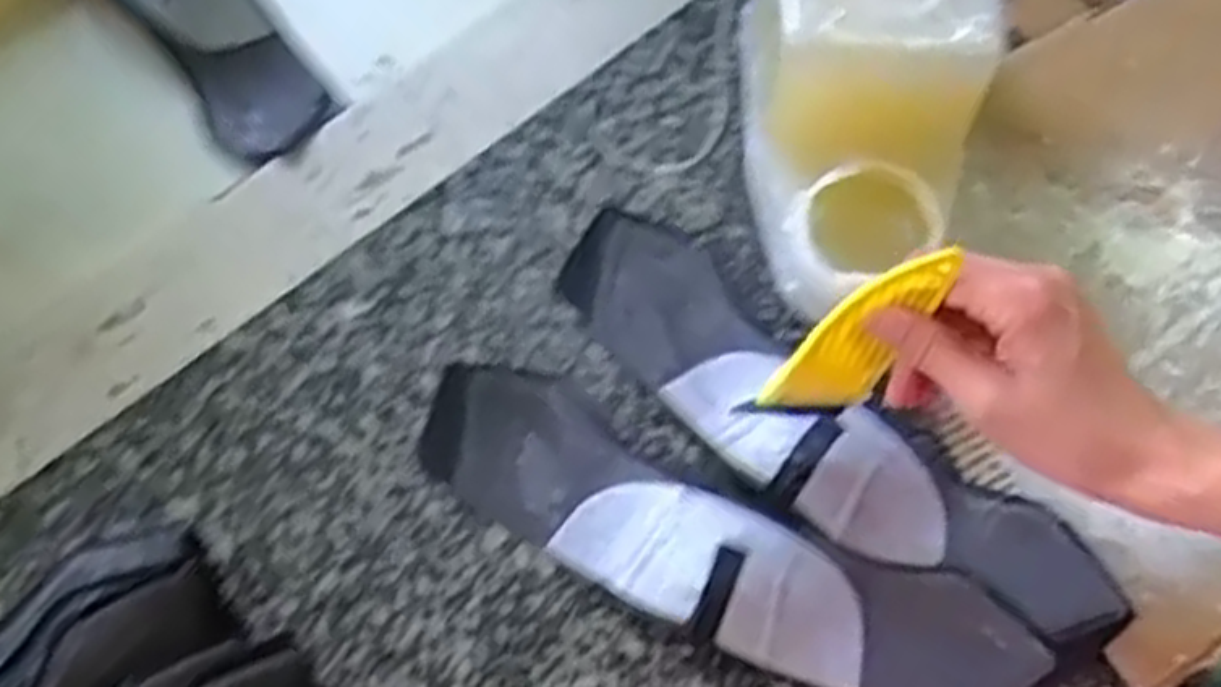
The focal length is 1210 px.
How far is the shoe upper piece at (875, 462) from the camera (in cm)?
60.1
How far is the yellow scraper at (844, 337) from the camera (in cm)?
51.6
